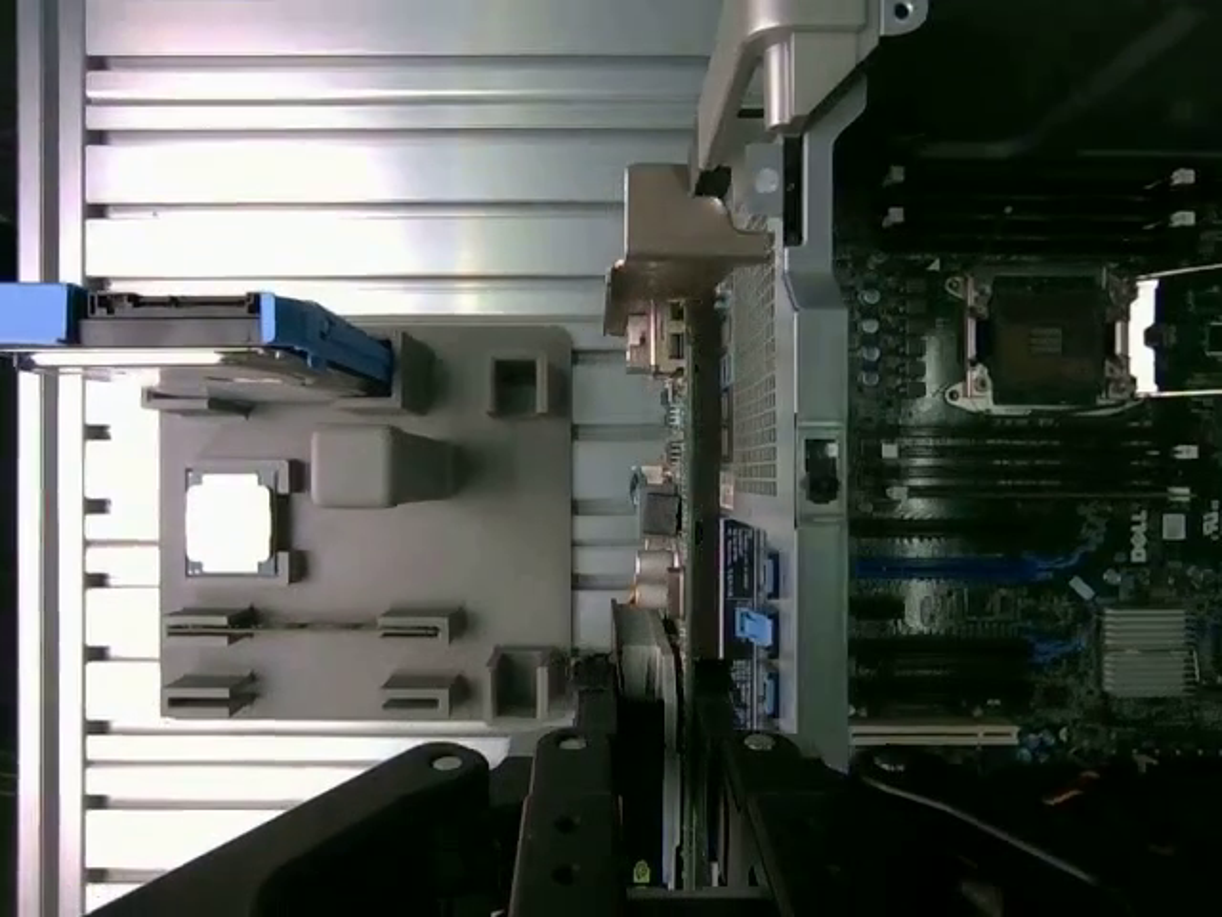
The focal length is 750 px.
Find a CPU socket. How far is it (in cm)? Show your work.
Location: (1045, 329)
Edge pixels: (965, 340), (1127, 340)
Size in the image = 1127 - 965 = 162 px
Real size ≈ 8.3 cm
Distance from the camera = focal length * real size / size in the image = 750 * 8.3 / 162 = 38.4 cm
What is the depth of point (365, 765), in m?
0.40
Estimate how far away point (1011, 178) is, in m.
0.38
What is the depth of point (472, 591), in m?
0.40
